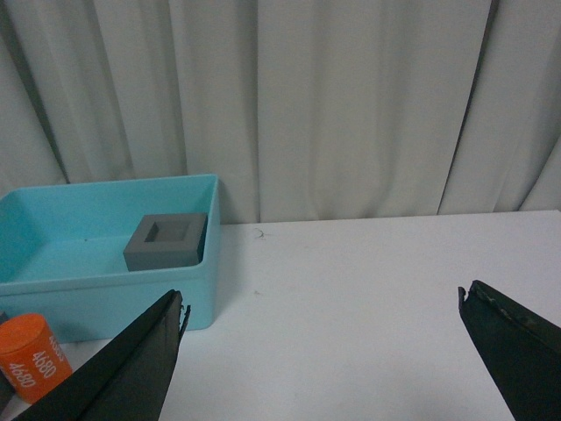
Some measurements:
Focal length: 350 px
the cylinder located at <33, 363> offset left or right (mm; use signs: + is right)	-237
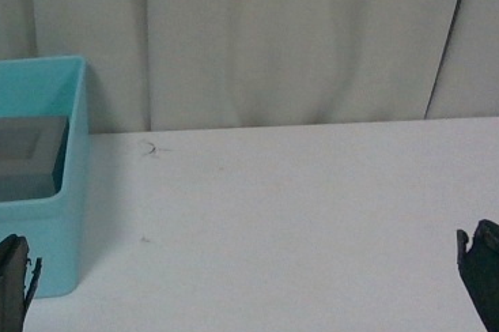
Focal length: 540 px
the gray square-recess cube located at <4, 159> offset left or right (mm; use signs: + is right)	-158
